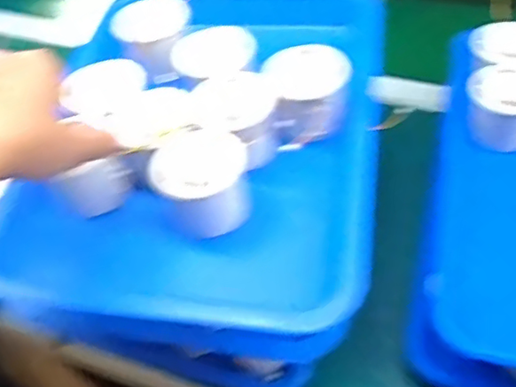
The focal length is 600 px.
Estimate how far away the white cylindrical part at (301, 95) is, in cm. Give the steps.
Endpoints: (300, 45), (300, 147)
Real size: about 7.9 cm
Size in the image = 147 - 45 = 102 px
Depth = focal length * real size / size in the image = 600 * 7.9 / 102 = 46.5 cm
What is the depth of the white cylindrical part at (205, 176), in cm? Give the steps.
Endpoints: (199, 128), (199, 238)
Real size: about 7.8 cm
Size in the image = 238 - 128 = 110 px
Depth = focal length * real size / size in the image = 600 * 7.8 / 110 = 42.5 cm
